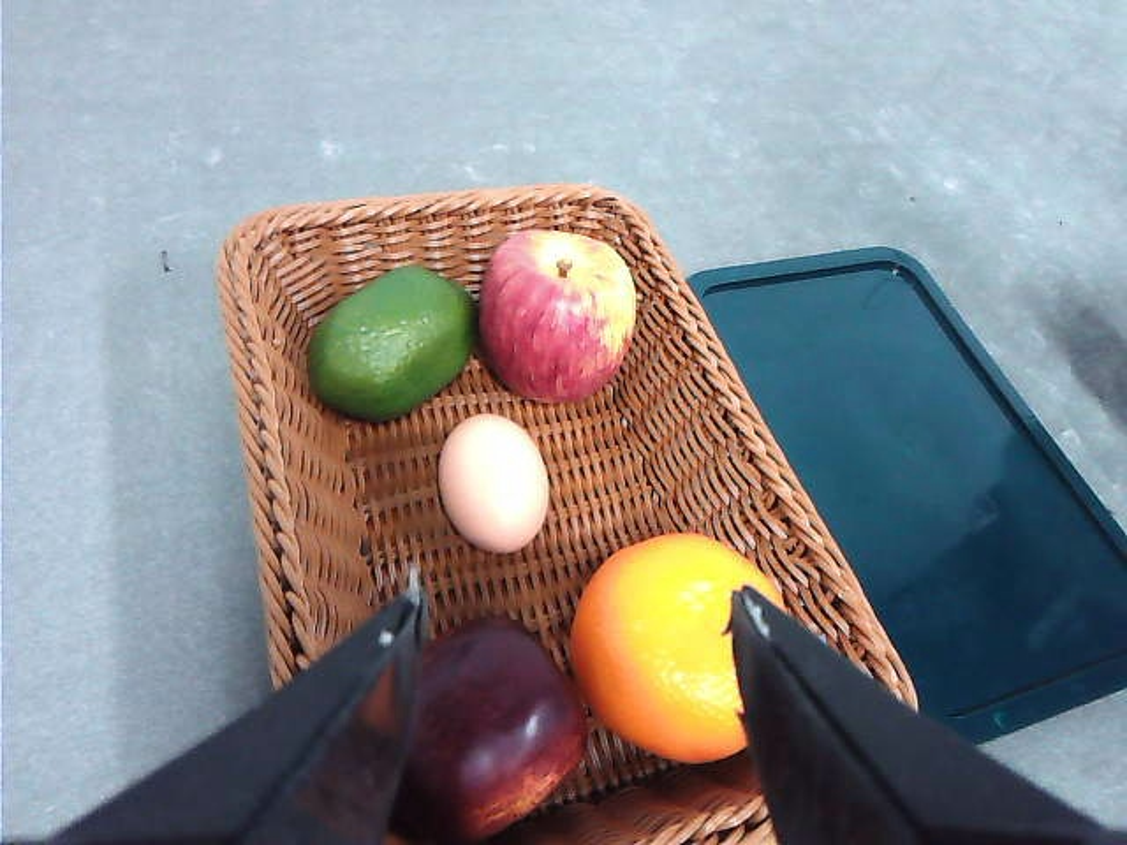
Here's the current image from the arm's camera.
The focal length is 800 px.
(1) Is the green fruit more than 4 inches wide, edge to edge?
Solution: no
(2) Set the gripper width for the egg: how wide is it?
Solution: around 1.7 inches
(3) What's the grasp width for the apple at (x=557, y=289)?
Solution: around 2.7 inches
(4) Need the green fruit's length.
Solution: around 3.1 inches
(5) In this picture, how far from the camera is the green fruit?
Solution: around 12.9 inches
